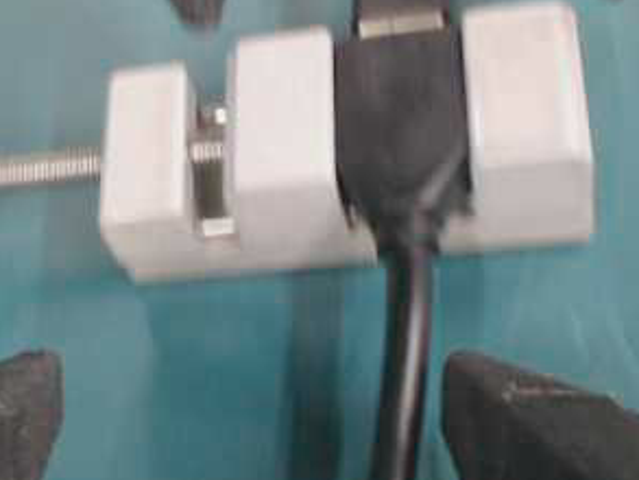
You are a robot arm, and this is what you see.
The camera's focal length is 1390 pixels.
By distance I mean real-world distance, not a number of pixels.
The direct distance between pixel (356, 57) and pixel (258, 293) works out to 4 cm.
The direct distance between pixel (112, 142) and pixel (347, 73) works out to 3 cm.
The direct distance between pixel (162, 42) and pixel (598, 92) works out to 7 cm.
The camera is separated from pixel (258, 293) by 19 cm.
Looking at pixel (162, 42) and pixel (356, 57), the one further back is pixel (162, 42).
